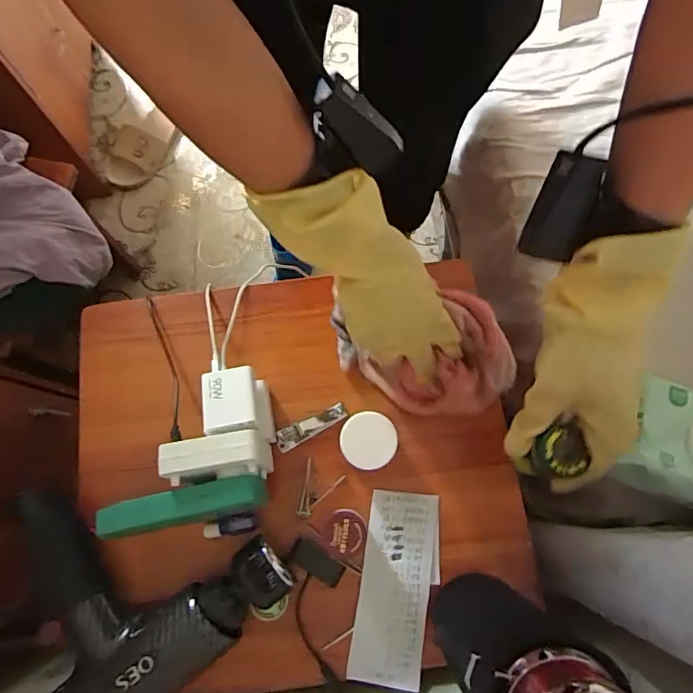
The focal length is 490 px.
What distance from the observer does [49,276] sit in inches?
27.89

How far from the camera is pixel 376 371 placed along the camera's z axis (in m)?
0.506

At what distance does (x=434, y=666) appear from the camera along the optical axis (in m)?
0.444

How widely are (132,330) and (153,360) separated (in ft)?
0.134

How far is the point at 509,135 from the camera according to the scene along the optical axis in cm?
64.8

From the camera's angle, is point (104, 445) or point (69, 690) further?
point (104, 445)

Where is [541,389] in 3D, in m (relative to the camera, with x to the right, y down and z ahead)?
(0.146, 0.032, 0.367)

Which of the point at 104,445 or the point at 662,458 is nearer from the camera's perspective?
the point at 662,458

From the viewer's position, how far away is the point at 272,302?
541 millimetres

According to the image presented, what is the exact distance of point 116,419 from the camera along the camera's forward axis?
52.1cm

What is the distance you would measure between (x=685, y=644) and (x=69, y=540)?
2.401 feet

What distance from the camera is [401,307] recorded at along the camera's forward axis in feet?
1.409

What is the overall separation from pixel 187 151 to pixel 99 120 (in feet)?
0.803

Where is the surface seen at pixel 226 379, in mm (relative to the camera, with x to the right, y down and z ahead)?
(-112, 30, 457)

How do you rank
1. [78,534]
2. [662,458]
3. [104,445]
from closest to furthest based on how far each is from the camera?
[662,458] < [104,445] < [78,534]

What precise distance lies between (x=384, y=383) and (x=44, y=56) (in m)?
0.994

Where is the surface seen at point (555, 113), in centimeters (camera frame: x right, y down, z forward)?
(28.0, -31.2, 65.6)

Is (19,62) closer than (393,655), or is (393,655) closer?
(393,655)

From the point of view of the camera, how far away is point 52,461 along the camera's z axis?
0.710m

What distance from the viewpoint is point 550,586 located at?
1.575ft

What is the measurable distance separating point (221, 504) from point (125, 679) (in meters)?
0.150

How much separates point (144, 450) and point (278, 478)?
151 mm

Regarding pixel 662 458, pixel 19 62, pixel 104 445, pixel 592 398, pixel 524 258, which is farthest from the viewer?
pixel 19 62
